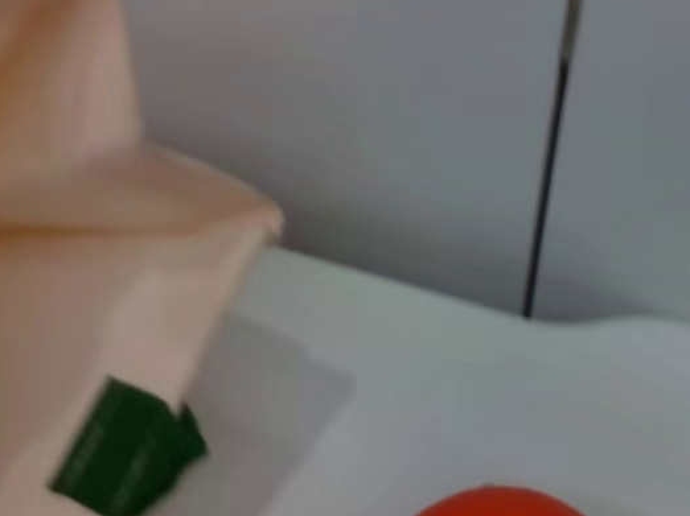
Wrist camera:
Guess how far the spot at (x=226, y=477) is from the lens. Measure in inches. 14.4 inches
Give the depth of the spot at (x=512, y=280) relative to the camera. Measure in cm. 42.5 centimeters
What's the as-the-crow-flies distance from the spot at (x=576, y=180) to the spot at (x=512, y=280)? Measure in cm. 8.5 centimeters
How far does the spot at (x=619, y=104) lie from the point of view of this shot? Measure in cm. 31.6 centimeters
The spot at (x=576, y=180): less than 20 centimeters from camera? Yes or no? No
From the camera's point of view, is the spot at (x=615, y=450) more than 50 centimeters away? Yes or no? No
